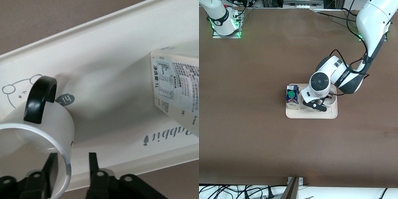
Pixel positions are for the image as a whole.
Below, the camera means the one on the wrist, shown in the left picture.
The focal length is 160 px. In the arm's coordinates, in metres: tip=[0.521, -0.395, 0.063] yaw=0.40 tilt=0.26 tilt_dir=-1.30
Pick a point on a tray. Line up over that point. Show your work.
Tray: at (115, 66)
Where the gripper would land: (73, 162)
Error right in the picture ≈ 0.051 m
Error up in the picture ≈ 0.086 m
Picture right, in the arm's axes = (cos(yaw), sin(yaw)) = (cos(0.40), sin(0.40)) = (0.921, 0.389)
Picture up, in the arm's axes = (-sin(yaw), cos(yaw)) = (-0.389, 0.921)
Move = error right × picture right + error up × picture up = 0.051 × (0.921, 0.389) + 0.086 × (-0.389, 0.921) = (0.014, 0.099) m
Target = tip + move = (0.521, -0.395) + (0.014, 0.099) = (0.535, -0.296) m
Length of the move = √(0.014² + 0.099²) = 0.100 m
Lined up to begin with (within 0.02 m)? 0.100 ≥ 0.02, so no
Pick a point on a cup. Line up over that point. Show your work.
Cup: at (32, 137)
Where the gripper would land: (73, 162)
Error right in the picture ≈ -0.064 m
Error up in the picture ≈ -0.010 m (measured parallel to the ground, though from here the point appears above the landing spot)
Picture right, in the arm's axes = (cos(yaw), sin(yaw)) = (cos(0.40), sin(0.40)) = (0.921, 0.389)
Picture up, in the arm's axes = (-sin(yaw), cos(yaw)) = (-0.389, 0.921)
Move = error right × picture right + error up × picture up = -0.064 × (0.921, 0.389) + (-0.010) × (-0.389, 0.921) = (-0.055, -0.034) m
Target = tip + move = (0.521, -0.395) + (-0.055, -0.034) = (0.466, -0.429) m
Length of the move = √((-0.055)² + (-0.034)²) = 0.065 m
Lined up to begin with (within 0.02 m)? 0.065 ≥ 0.02, so no
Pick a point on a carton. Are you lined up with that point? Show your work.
Carton: at (186, 95)
Where the gripper would land: (73, 162)
Error right in the picture ≈ 0.107 m
Error up in the picture ≈ 0.066 m
Picture right, in the arm's axes = (cos(yaw), sin(yaw)) = (cos(0.40), sin(0.40)) = (0.921, 0.389)
Picture up, in the arm's axes = (-sin(yaw), cos(yaw)) = (-0.389, 0.921)
Move = error right × picture right + error up × picture up = 0.107 × (0.921, 0.389) + 0.066 × (-0.389, 0.921) = (0.073, 0.102) m
Target = tip + move = (0.521, -0.395) + (0.073, 0.102) = (0.594, -0.293) m
Length of the move = √(0.073² + 0.102²) = 0.125 m
Lined up (within 0.02 m)? 0.125 ≥ 0.02, so no
